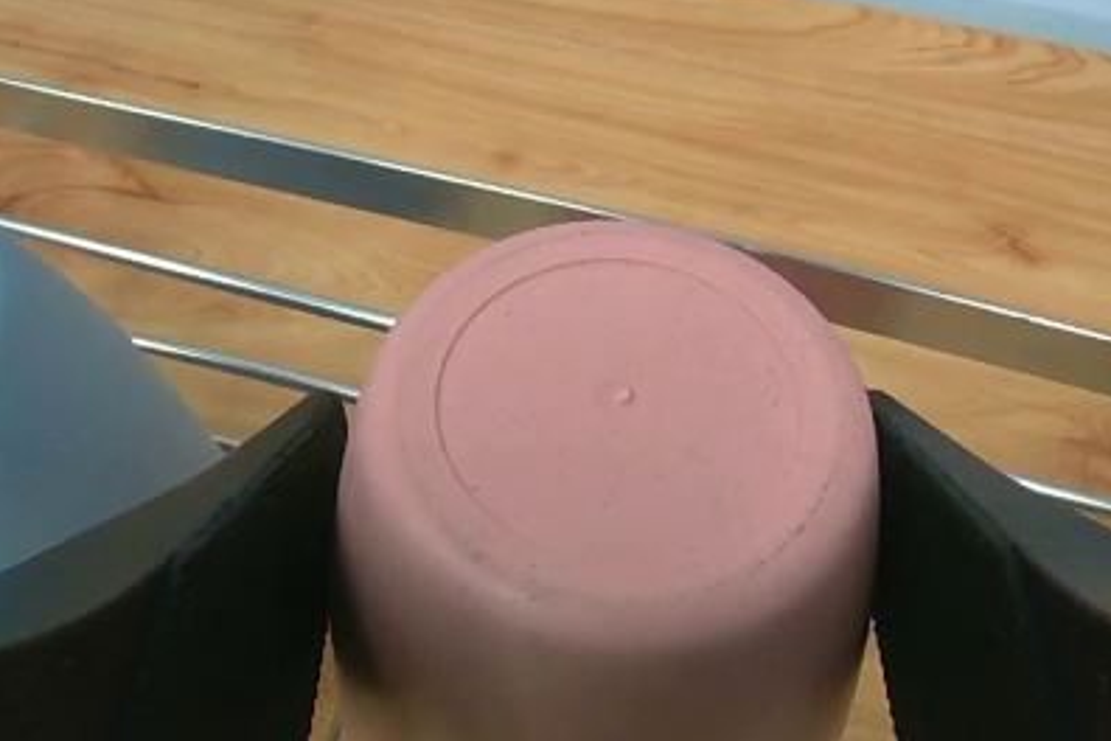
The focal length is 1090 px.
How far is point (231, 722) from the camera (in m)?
0.105
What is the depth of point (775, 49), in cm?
35.1
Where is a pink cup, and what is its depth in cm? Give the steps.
Location: (610, 484)
Opposite edges: (342, 586), (869, 608)
Apparent span = sqrt((869 - 342)**2 + (608 - 586)**2) = 527 px
Physical span ~ 5.5 cm
Depth = focal length * physical span / apparent span = 1090 * 5.5 / 527 = 11.4 cm
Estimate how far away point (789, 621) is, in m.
0.102
